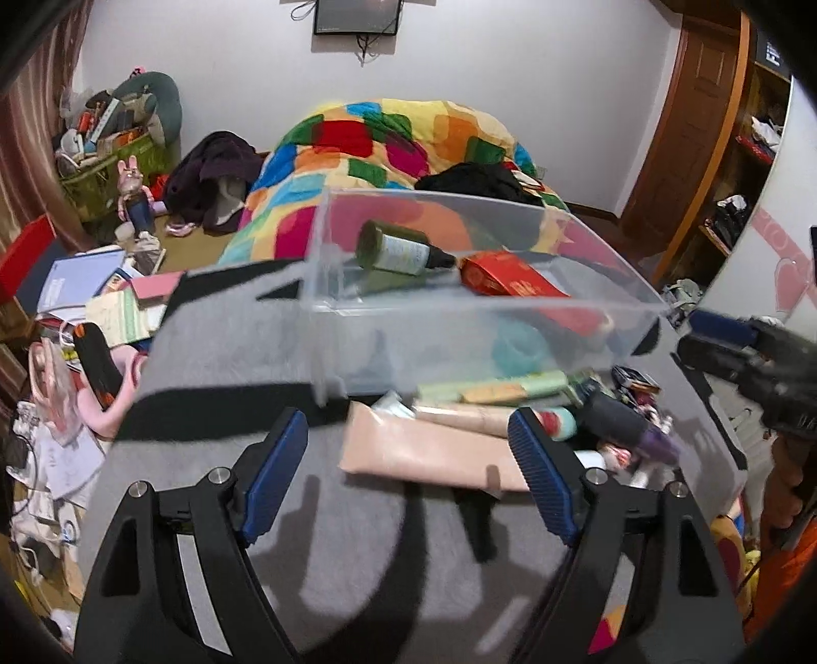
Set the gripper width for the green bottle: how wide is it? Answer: ~3.8 centimeters
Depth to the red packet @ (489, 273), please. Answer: ~25.8 centimeters
